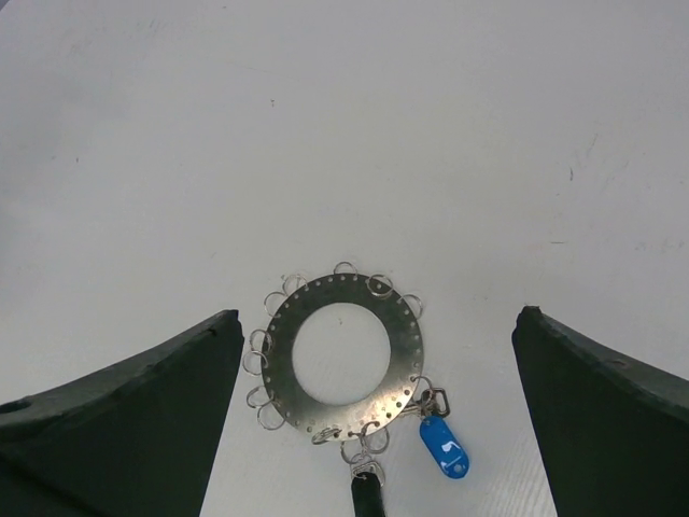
[request] Verify: pixel (6, 466) has smaller depth from the camera than pixel (271, 308).
1: Yes 2: No
[reply] 1
[request] Am I right that pixel (110, 99) is closer to the camera than pixel (387, 98), or not?
1: No 2: Yes
[reply] 1
[request] Tell me the distance between the camera and pixel (308, 177).
1: 86.4 centimeters 2: 47.1 centimeters
[reply] 2
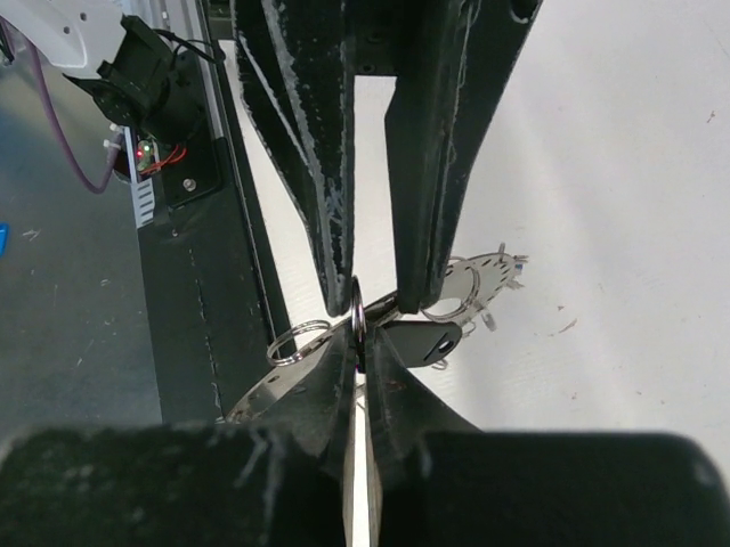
[request] Verify: pixel (120, 76) has smaller depth from the camera than pixel (581, 370).
1: Yes 2: No
[reply] 2
[request] Am I right that pixel (315, 50) is closer to the camera than pixel (616, 508), or not?
1: Yes 2: No
[reply] 2
[request] Tell me the distance between the camera and pixel (462, 380).
1: 41.5 centimeters 2: 26.4 centimeters 3: 65.3 centimeters 4: 16.8 centimeters
[reply] 1
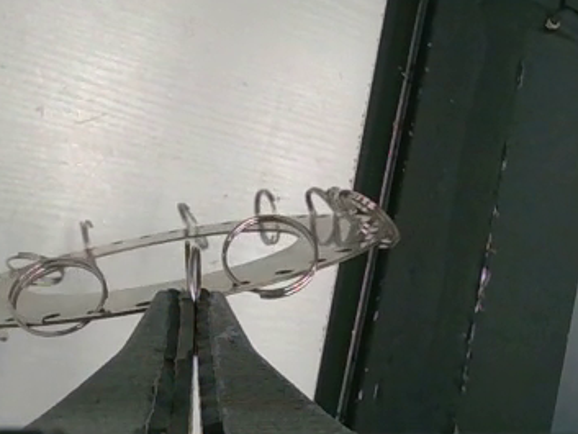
[request] Verify: pixel (231, 390) has smaller depth from the camera than pixel (483, 421).
1: Yes 2: No
[reply] 1
[request] Am I right that pixel (377, 370) is closer to the camera than pixel (138, 420), or not?
1: No 2: Yes
[reply] 1
[request] Tell me the distance between the camera and pixel (338, 102).
1: 25.6 centimeters 2: 40.0 centimeters
[reply] 2
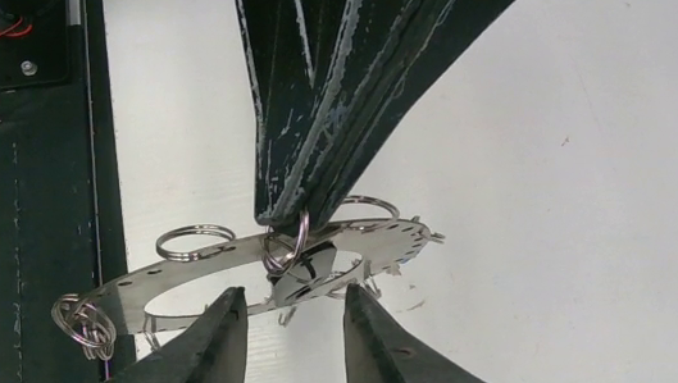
[request] Verify: pixel (581, 19) has smaller depth from the camera than pixel (479, 333).
1: No 2: Yes
[reply] 1
[request] Tell me the distance between the camera and pixel (504, 187).
1: 15.0 centimeters 2: 51.1 centimeters 3: 27.7 centimeters
[reply] 2
